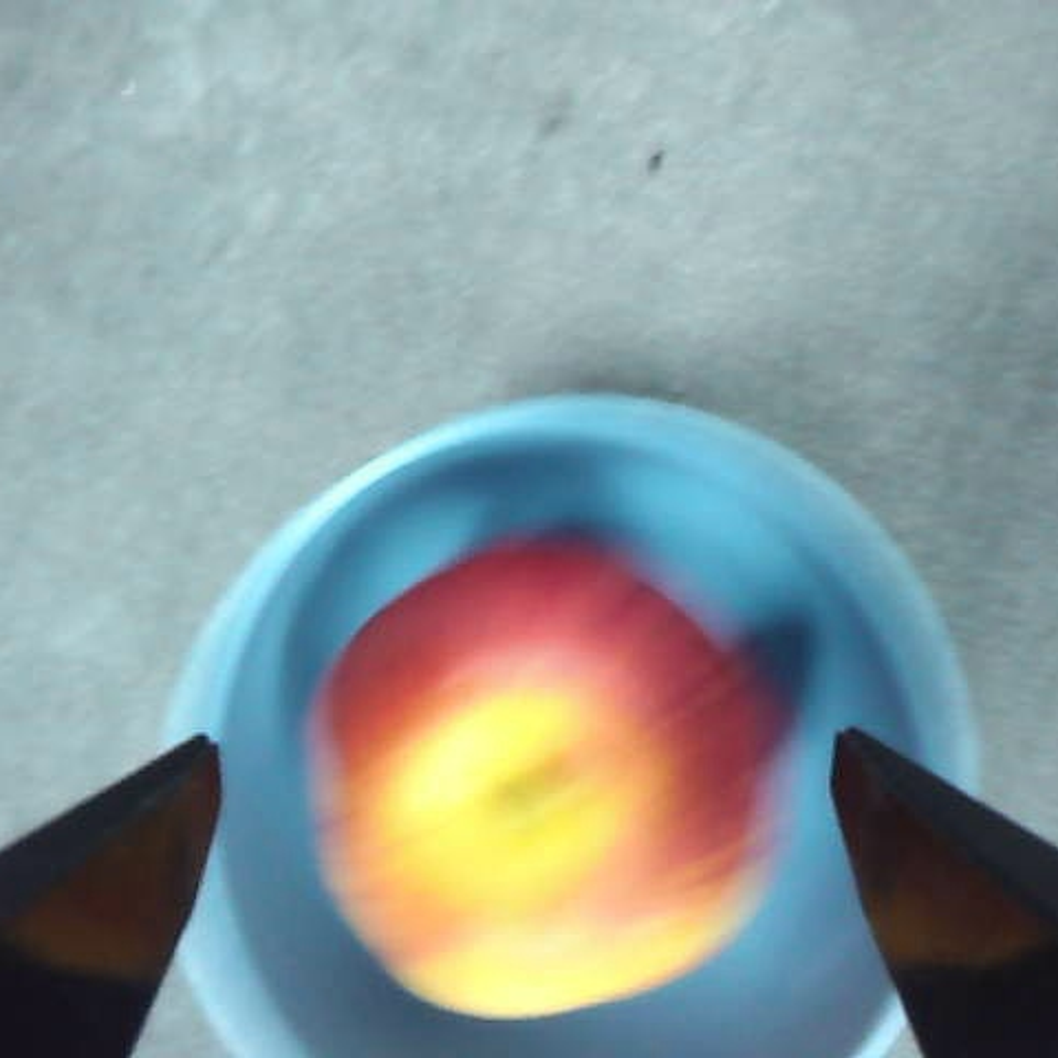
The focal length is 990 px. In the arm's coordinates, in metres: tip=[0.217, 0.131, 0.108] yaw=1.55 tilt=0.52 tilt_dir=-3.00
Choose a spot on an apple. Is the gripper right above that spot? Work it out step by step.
Apple: at (541, 748)
Spot straight below the gripper: (546, 749)
Gap right in the image: about 0.000 m
Gap up in the image: about 0.000 m
Image right, in the arm's axes = (cos(yaw), sin(yaw)) = (cos(1.55), sin(1.55)) = (0.021, 1.000)
Image up, in the arm's axes = (-sin(yaw), cos(yaw)) = (-1.000, 0.021)
Move = gap right * image right + gap up * image up = 0.000 * (0.021, 1.000) + 0.000 * (-1.000, 0.021) = (0.000, 0.000) m
Target = tip + move = (0.217, 0.131) + (0.000, 0.000) = (0.217, 0.131) m
Length of the move = sqrt(0.000^2 + 0.000^2) = 0.000 m
Lined up (within 0.02 m)? 0.000 < 0.02, so yes
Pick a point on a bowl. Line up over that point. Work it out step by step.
Bowl: at (741, 530)
Spot straight below the gripper: (546, 749)
Gap right in the image: about 0.033 m
Gap up in the image: about 0.038 m
Image right, in the arm's axes = (cos(yaw), sin(yaw)) = (cos(1.55), sin(1.55)) = (0.021, 1.000)
Image up, in the arm's axes = (-sin(yaw), cos(yaw)) = (-1.000, 0.021)
Move = gap right * image right + gap up * image up = 0.033 * (0.021, 1.000) + 0.038 * (-1.000, 0.021) = (-0.037, 0.034) m
Target = tip + move = (0.217, 0.131) + (-0.037, 0.034) = (0.180, 0.165) m
Length of the move = sqrt((-0.037)^2 + 0.034^2) = 0.050 m
Already lined up (within 0.02 m)? 0.050 >= 0.02, so no
